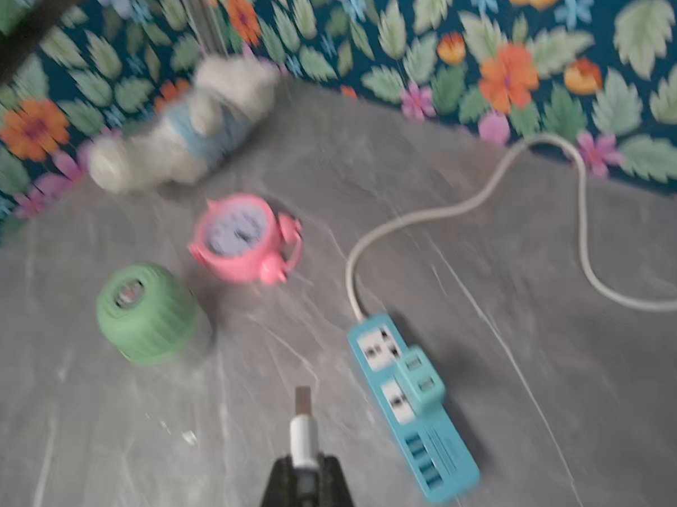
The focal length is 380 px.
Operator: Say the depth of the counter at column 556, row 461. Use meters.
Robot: 0.328 meters
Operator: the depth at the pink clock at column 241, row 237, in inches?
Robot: 19.6 inches
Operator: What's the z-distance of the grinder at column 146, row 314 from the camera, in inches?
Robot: 14.3 inches
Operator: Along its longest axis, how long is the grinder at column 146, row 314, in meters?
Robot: 0.124 meters
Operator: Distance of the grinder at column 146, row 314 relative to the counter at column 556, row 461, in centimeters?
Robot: 39.0 centimeters
